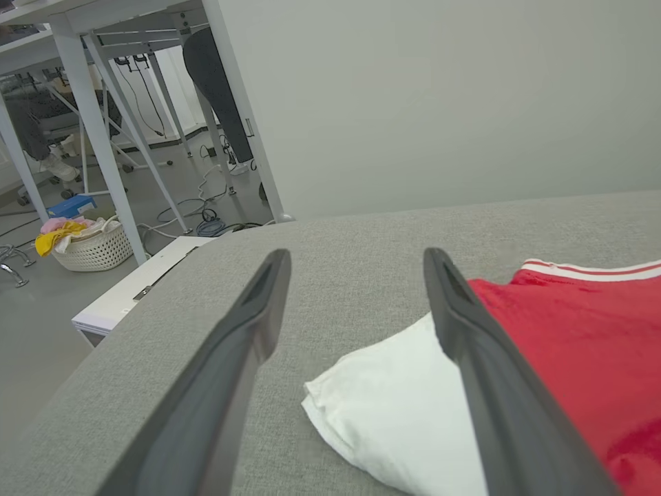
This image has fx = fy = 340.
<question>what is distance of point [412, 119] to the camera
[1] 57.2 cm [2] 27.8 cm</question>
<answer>1</answer>
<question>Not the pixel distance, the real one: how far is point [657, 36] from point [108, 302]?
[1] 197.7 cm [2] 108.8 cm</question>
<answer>2</answer>
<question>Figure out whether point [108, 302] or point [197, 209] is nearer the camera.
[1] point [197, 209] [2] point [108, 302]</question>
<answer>2</answer>
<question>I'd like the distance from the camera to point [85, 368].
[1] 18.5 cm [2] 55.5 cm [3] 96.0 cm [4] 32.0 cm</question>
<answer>4</answer>
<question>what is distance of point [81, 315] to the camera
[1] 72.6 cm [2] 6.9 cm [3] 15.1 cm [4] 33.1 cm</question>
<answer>1</answer>
